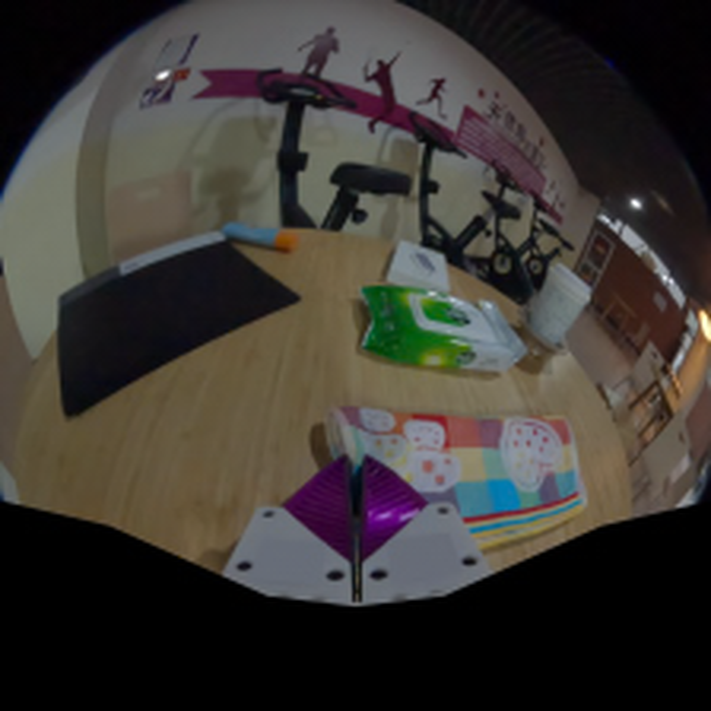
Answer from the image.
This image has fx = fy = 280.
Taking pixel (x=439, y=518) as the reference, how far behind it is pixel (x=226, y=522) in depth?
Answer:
Approx. 2.4 in
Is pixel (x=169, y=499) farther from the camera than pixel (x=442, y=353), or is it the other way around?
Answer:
Pixel (x=442, y=353)
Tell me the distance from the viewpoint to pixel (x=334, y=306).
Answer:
Approx. 14.1 in
